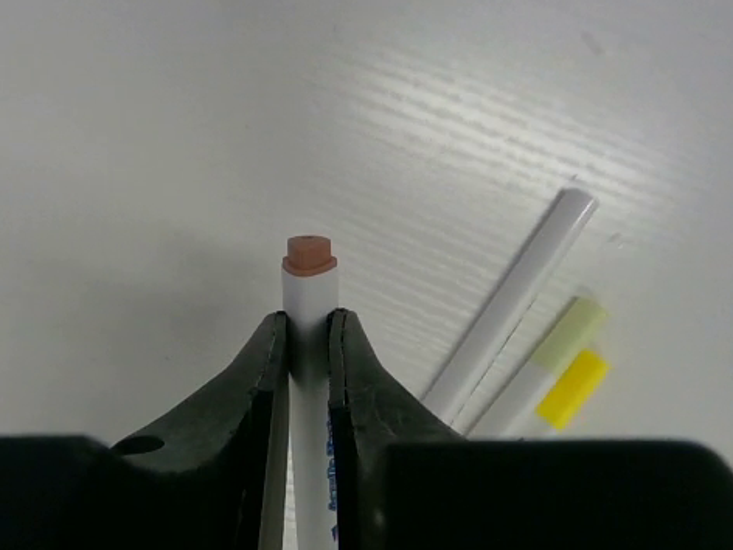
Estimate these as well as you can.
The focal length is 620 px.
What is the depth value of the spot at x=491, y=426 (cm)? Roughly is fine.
Estimated at 23 centimeters.
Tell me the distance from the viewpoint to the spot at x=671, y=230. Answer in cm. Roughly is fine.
The spot at x=671, y=230 sits about 23 centimeters away.
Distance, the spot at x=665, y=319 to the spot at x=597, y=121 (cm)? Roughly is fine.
8 centimeters
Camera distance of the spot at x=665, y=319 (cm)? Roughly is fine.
Approximately 23 centimeters.
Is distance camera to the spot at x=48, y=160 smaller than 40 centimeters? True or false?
True
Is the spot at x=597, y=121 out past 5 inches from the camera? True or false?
True
